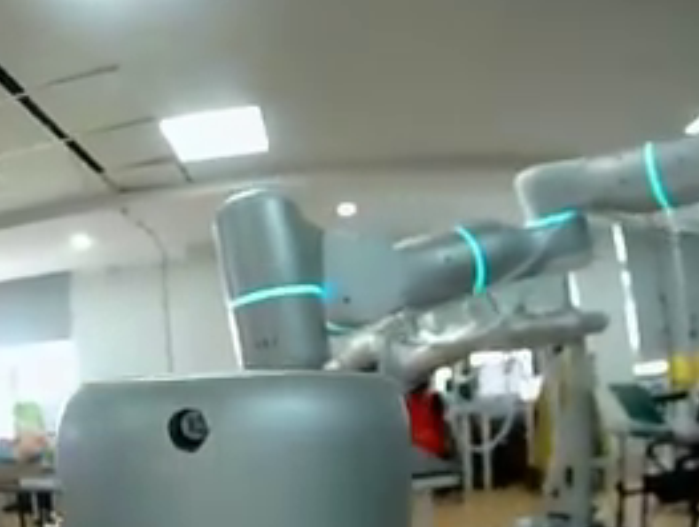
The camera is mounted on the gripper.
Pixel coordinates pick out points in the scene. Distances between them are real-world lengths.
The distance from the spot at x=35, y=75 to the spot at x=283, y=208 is 2.47 m.
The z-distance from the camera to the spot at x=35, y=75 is 2.37 m.
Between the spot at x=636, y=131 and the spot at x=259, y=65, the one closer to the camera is the spot at x=259, y=65.
